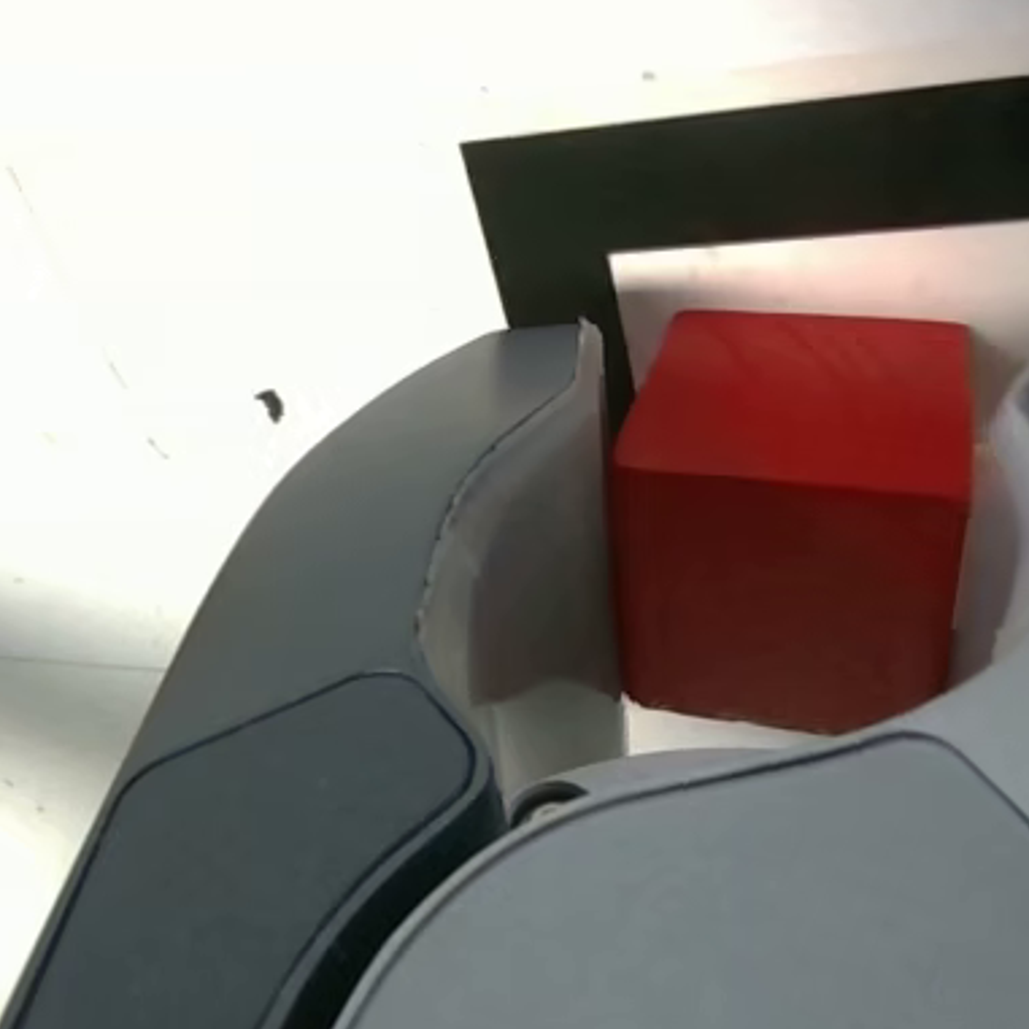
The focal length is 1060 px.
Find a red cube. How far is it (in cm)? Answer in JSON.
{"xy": [792, 452], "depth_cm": 12.1}
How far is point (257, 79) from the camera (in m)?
0.149
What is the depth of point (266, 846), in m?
0.065
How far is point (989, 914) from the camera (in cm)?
5.3
